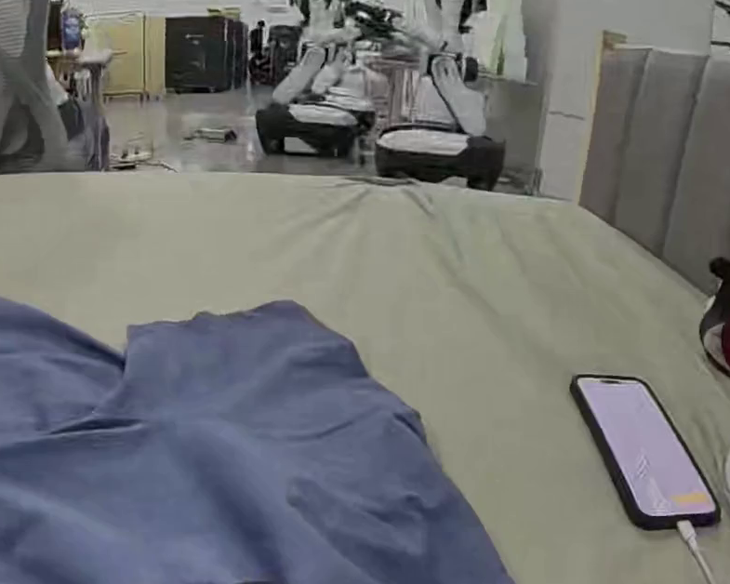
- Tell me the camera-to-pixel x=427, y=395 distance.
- Approximately 15.6 inches.
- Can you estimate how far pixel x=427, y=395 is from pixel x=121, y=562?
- About 10.0 inches apart.
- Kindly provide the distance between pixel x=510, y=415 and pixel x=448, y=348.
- About 3.7 inches apart.
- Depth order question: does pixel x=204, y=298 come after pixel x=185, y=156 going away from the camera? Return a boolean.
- False
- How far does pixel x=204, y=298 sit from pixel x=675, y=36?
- Looks like 125.4 inches.
